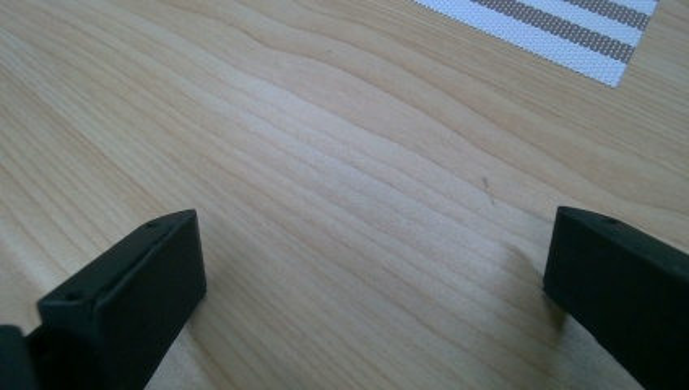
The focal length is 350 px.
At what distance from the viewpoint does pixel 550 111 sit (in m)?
0.154

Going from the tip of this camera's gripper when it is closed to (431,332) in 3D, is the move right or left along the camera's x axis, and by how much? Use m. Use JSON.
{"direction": "right", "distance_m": 0.021}

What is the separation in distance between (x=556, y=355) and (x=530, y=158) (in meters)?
0.074

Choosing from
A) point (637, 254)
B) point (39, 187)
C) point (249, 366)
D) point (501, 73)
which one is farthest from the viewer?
point (501, 73)

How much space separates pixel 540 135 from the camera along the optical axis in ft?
0.489

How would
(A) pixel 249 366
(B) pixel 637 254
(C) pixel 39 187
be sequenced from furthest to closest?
(C) pixel 39 187
(A) pixel 249 366
(B) pixel 637 254

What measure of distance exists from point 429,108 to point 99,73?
0.506ft

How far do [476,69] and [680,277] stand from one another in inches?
4.95

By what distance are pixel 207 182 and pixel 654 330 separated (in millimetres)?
140

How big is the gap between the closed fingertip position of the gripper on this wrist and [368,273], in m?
0.025

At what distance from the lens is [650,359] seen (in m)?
0.069

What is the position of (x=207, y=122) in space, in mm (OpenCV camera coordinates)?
(-59, -32, 153)

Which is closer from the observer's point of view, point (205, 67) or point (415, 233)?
point (415, 233)

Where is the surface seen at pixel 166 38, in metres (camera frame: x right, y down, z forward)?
(-0.088, -0.078, 0.174)

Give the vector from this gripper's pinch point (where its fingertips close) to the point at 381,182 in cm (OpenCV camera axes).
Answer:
(0.6, -1.3, 2.8)

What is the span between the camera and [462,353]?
0.383 feet

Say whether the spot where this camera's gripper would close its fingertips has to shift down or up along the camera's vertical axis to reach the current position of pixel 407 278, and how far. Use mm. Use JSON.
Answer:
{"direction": "down", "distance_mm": 21}

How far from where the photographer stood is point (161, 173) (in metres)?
0.144

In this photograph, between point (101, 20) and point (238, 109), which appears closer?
point (238, 109)

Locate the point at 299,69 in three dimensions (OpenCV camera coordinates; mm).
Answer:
(-20, -59, 165)

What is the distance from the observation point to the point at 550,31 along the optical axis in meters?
0.172

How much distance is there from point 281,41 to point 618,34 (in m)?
0.164

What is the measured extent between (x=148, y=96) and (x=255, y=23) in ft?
0.209

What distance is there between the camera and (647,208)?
5.35 inches

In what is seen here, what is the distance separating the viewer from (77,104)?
15.8cm

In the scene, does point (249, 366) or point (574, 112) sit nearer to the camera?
point (249, 366)

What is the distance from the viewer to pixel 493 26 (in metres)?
0.175
